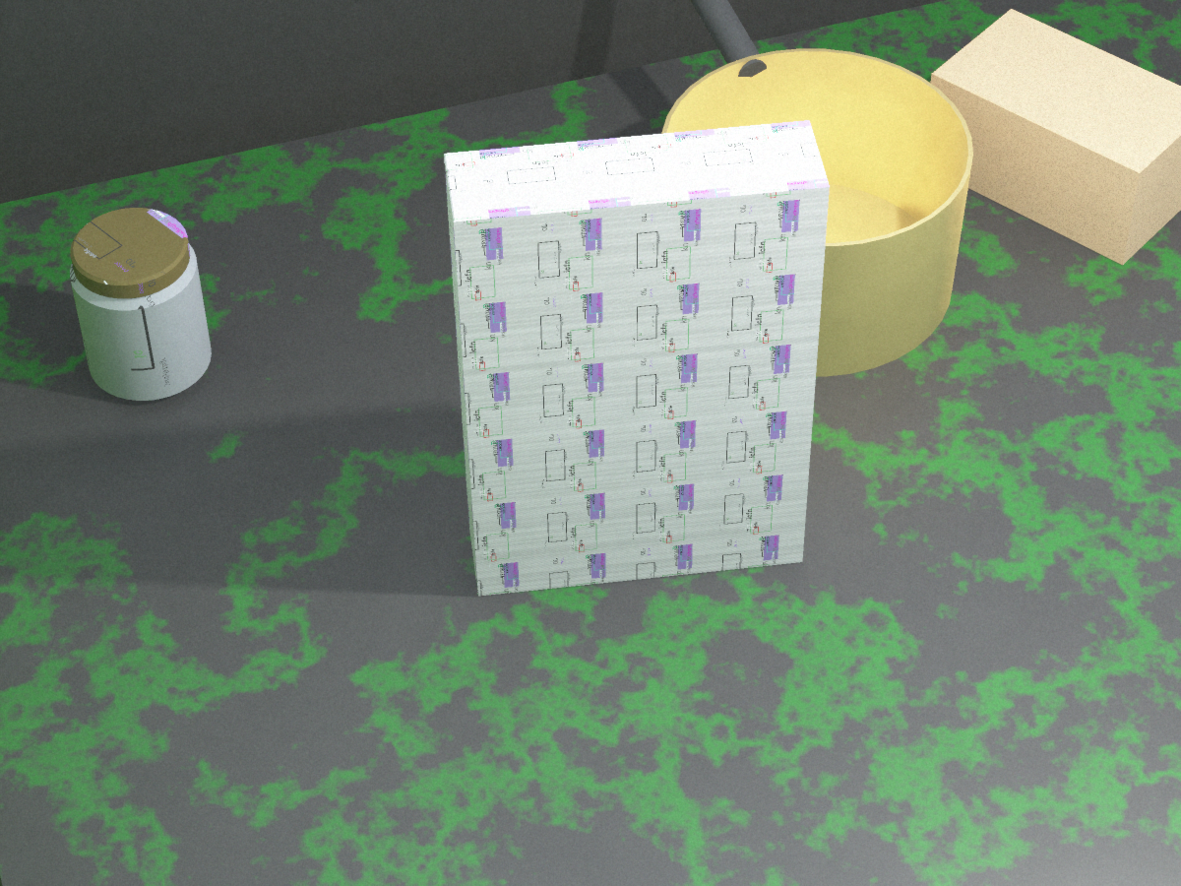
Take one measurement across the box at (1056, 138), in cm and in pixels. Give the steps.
Physical size ≈ 12.4 cm
Edges: (1020, 212), (1101, 50)
Size in the image = √((1101 - 1020)² + (212 - 50)²) = 181 px
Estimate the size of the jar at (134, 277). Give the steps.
Physical size ≈ 12.3 cm
Edges: (121, 209), (159, 399)
Size in the image = √((159 - 121)² + (399 - 209)²) = 194 px
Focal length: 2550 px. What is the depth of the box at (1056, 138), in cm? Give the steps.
Distance = focal length · physical size / size in the image = 2550 · 12.4 / 181 = 174.7 cm
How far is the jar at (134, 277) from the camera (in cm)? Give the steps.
Distance = focal length · physical size / size in the image = 2550 · 12.3 / 194 = 161.7 cm
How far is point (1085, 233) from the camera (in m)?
1.730
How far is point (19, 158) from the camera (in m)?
1.826
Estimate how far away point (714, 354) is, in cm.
140.6
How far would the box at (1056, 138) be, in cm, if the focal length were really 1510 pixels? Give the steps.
Distance = focal length · physical size / size in the image = 1510 · 12.4 / 181 = 103.4 cm
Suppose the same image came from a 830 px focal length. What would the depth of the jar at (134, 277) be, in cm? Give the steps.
Distance = focal length · physical size / size in the image = 830 · 12.3 / 194 = 52.6 cm
